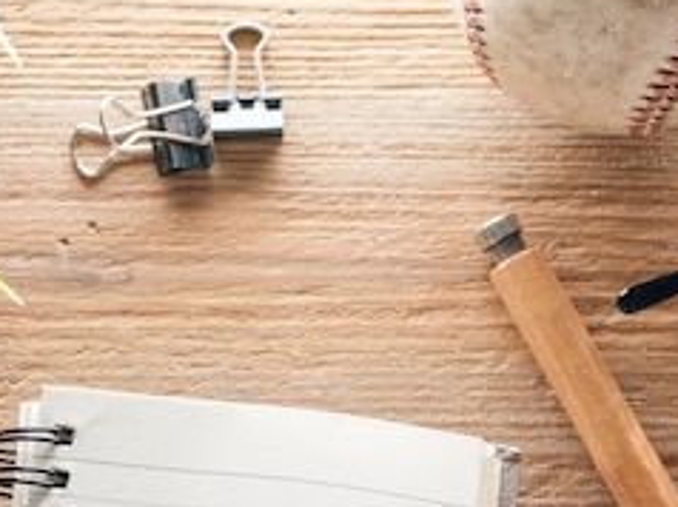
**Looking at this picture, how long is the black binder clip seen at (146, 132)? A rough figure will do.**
Approximately 3 cm

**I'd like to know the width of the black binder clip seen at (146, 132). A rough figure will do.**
Approximately 2 cm

